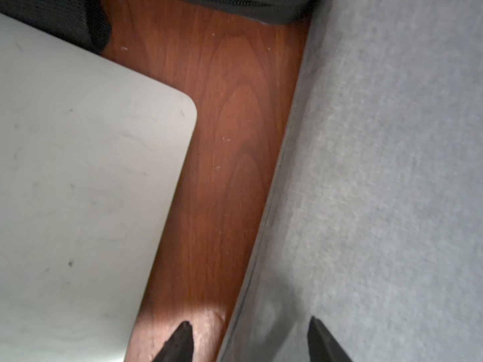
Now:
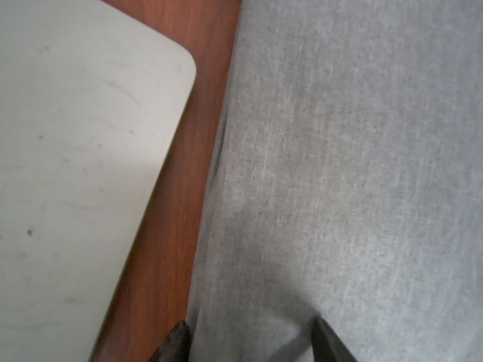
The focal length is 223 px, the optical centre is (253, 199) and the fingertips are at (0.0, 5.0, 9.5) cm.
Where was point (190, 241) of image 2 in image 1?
[199, 259]
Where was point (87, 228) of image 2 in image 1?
[115, 256]
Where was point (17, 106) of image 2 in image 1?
[52, 162]
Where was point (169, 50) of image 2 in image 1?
[172, 97]
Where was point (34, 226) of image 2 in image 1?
[73, 258]
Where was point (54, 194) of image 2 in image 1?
[87, 232]
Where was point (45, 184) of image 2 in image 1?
[79, 224]
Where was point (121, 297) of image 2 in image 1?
[145, 308]
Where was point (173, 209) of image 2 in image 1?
[184, 231]
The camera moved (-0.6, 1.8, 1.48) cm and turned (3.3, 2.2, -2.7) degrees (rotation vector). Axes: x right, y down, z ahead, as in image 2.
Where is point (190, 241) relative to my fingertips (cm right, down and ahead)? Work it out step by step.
Match in image 1: (199, 259)
Lens distortion: small, but non-square pixels can throw off triangulation
Estimated depth ≈ 10.8 cm
Right of the camera = (x − centre x) × depth ÷ focal length = (190 − 253) × 10.8 ÷ 223 = -3.1 cm
Down from the camera = (y − centre y) × depth ÷ focal length = (241 − 199) × 10.8 ÷ 223 = 2.0 cm
Offset = (right, down, depth) − fingertips = (-3.1, 2.0, 10.8) − (0.0, 5.0, 9.5) = (-3.1, -3.0, 1.3) cm
If I closed now, would that point be between the fingertips? no
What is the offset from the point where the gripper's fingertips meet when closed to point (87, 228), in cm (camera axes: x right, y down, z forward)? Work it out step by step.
Match in image 1: (115, 256)
Lens distortion: small, but non-square pixels can throw off triangulation
Estimated depth ≈ 8.8 cm
Right of the camera = (x − centre x) × depth ÷ focal length = (87 − 253) × 8.8 ÷ 223 = -6.6 cm
Down from the camera = (y − centre y) × depth ÷ focal length = (228 − 199) × 8.8 ÷ 223 = 1.1 cm
Offset = (right, down, depth) − fingertips = (-6.6, 1.1, 8.8) − (0.0, 5.0, 9.5) = (-6.6, -3.9, -0.7) cm
If I closed now, would that point be between the fingertips? no
